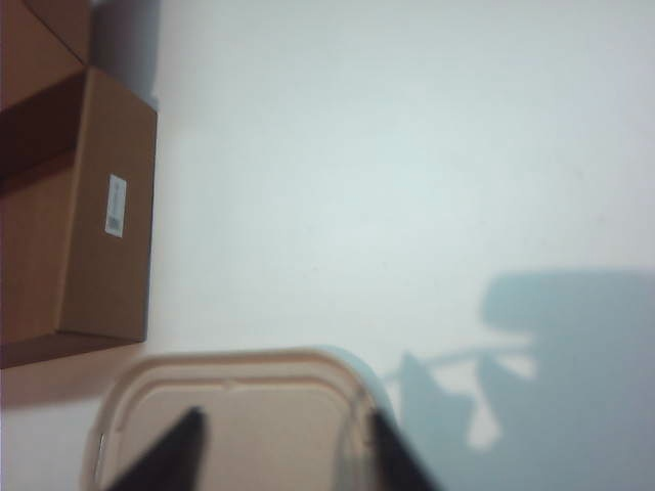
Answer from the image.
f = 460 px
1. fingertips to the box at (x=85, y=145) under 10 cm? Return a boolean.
False
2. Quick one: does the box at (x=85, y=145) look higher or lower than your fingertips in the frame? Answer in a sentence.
In the frame, the box at (x=85, y=145) appears higher than the fingertips.
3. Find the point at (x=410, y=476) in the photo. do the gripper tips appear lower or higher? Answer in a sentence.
In the photo, the gripper tips appear higher than the point at (x=410, y=476).
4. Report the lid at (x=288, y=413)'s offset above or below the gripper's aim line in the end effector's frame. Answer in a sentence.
Move 12.9 cm down.
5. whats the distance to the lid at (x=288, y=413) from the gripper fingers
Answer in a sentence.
I estimate 16.7 cm.
